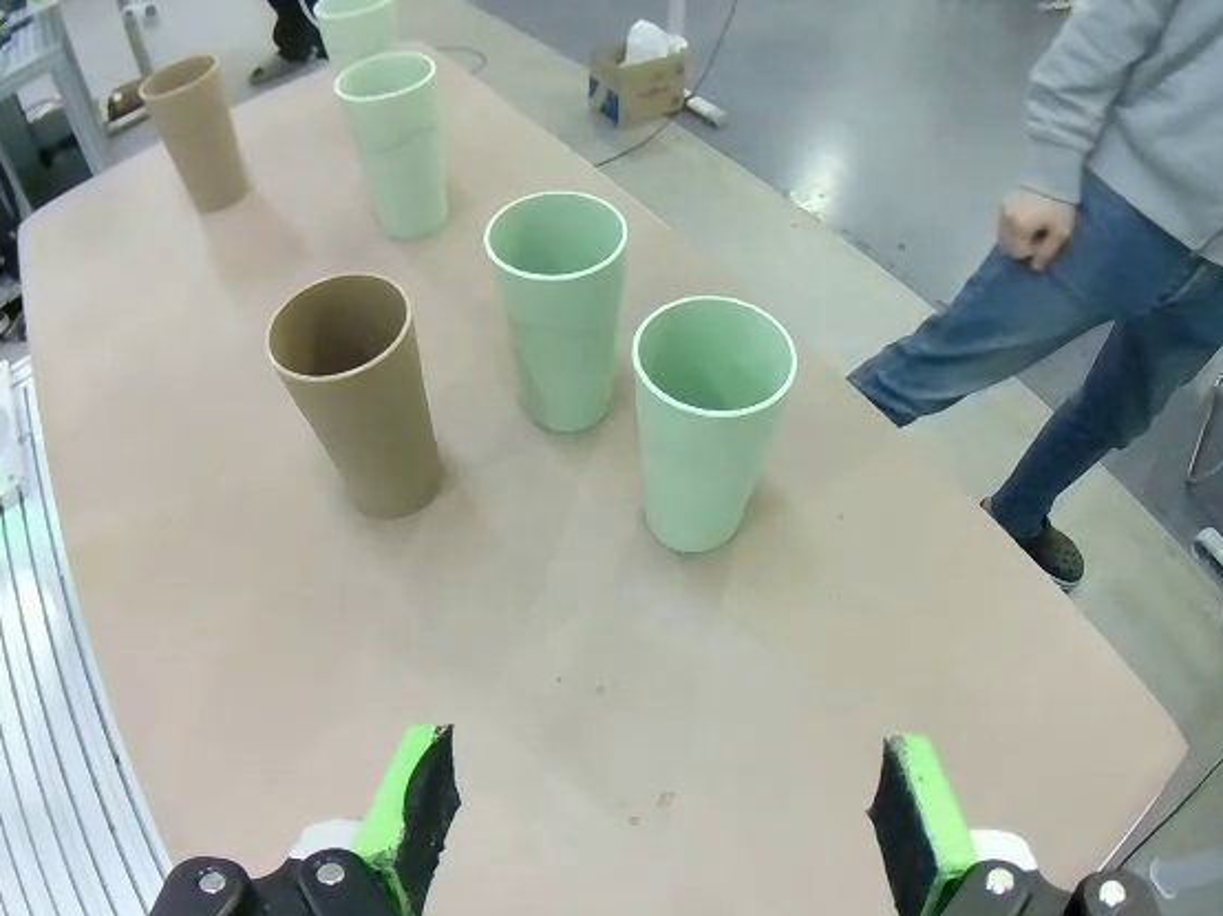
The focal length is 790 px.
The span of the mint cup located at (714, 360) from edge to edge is 7.5 cm.
